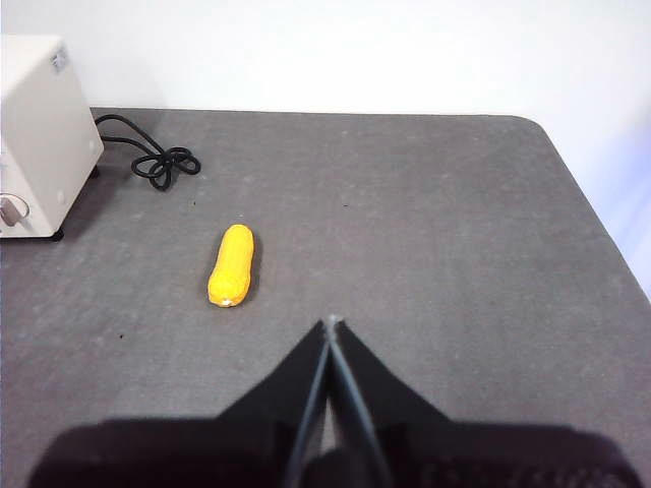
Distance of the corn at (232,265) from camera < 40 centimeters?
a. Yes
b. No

b

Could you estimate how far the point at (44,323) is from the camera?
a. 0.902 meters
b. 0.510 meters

b

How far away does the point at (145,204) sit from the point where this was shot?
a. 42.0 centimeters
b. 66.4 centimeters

b

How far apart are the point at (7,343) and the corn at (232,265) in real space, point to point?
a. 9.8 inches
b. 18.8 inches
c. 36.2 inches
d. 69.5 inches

a

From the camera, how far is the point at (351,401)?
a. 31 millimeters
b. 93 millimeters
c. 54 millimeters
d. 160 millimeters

b

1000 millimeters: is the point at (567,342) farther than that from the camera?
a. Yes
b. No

b

